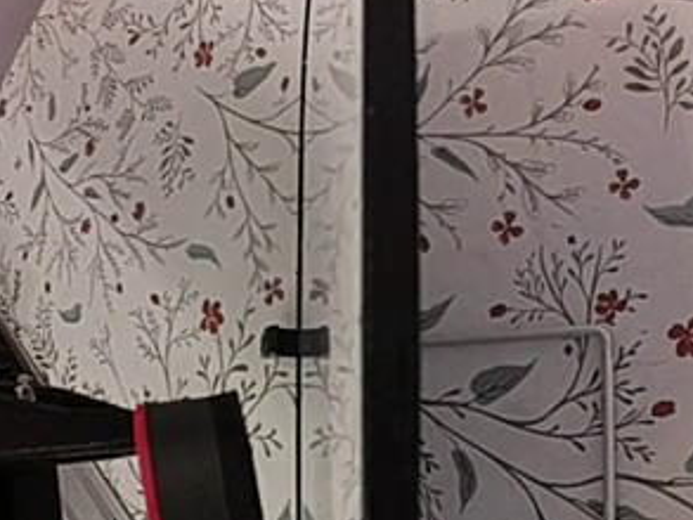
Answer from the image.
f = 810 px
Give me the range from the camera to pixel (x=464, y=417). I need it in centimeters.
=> 33.9 centimeters
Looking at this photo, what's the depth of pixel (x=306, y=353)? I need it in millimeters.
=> 395 millimeters
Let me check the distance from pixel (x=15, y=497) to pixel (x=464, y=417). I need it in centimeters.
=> 20.4 centimeters
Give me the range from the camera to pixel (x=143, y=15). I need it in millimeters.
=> 529 millimeters
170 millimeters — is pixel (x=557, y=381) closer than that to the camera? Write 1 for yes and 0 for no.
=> 0
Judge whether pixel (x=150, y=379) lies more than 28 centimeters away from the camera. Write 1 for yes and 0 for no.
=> 1
